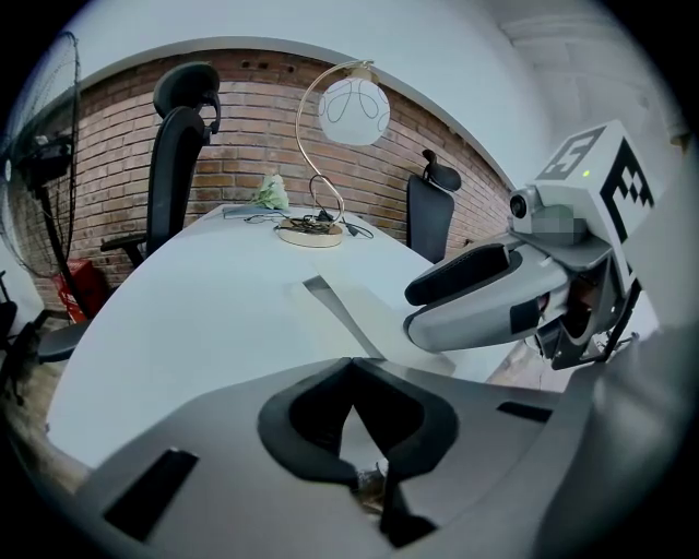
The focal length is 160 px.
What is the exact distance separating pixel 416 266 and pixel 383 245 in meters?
0.122

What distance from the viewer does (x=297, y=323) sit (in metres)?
0.152

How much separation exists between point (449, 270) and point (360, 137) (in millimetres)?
286

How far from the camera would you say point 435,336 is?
0.273ft

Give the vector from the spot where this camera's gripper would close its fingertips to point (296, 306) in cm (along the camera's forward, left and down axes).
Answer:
(6.3, 7.0, -2.3)

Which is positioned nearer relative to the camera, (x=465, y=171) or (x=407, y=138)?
(x=407, y=138)

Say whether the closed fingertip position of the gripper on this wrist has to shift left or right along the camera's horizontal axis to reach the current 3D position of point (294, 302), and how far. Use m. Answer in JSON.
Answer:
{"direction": "left", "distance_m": 0.074}

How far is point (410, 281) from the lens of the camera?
0.288 meters

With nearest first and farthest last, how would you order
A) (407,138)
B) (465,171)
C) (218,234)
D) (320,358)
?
(320,358) → (218,234) → (407,138) → (465,171)

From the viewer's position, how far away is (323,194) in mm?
740

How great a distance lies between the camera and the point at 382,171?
783 millimetres

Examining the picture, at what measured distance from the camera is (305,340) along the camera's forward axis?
0.454ft

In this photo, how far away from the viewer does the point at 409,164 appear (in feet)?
2.648

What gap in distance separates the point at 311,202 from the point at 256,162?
1.012 feet

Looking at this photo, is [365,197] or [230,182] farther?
[365,197]

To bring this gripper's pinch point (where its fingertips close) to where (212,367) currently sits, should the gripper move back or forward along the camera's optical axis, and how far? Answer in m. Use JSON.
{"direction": "back", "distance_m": 0.018}

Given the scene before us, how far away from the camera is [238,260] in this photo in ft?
0.735

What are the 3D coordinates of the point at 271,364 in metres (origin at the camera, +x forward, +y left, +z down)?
(0.111, 0.063, 0.066)

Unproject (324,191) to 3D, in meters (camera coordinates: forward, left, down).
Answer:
(0.733, 0.137, -0.419)

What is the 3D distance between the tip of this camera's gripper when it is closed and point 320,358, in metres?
0.042

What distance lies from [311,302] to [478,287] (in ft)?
0.520

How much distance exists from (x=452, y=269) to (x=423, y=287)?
0.101 ft

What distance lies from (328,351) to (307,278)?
116mm

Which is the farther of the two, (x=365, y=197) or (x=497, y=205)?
(x=497, y=205)

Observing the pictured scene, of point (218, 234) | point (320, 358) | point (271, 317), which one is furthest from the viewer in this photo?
point (218, 234)

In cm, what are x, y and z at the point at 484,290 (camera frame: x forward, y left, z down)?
(7.3, -6.9, 0.7)

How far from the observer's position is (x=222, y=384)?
8.5 centimetres
